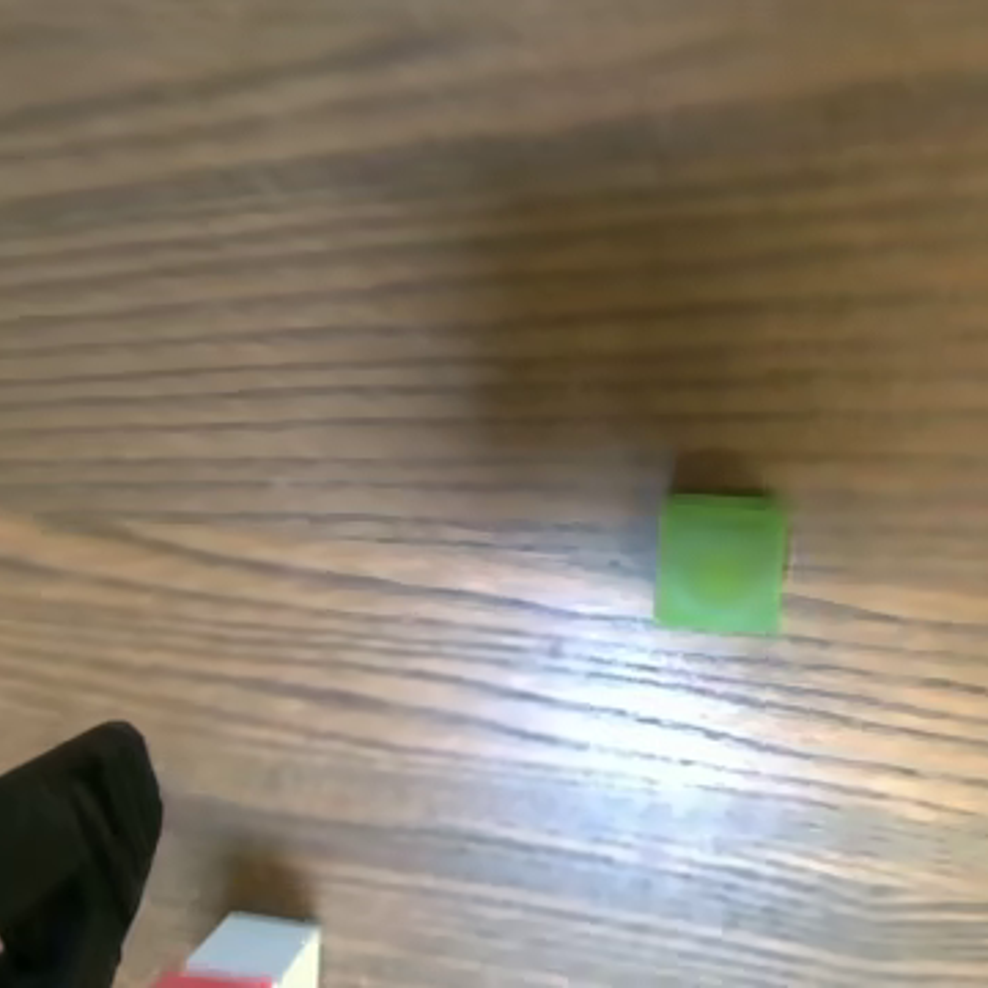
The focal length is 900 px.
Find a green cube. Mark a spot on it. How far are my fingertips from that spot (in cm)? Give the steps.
Where the fingertips would meet: at (594, 769), depth ≈ 9.8 cm
Green cube: at (720, 533), depth ≈ 19.7 cm
Ahead = object depth - fingertip depth = 19.7 - 9.8 = 9.9 cm
Right of the fingertips ≈ 2.8 cm
Down from the fingertips ≈ -2.2 cm
Straight-line distance = √(ahead² + right² + down²) = √(9.9² + 2.8² + (-2.2)²) = 10.5 cm
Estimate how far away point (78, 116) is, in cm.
23.7
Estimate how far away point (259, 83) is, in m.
0.230
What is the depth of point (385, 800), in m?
0.235
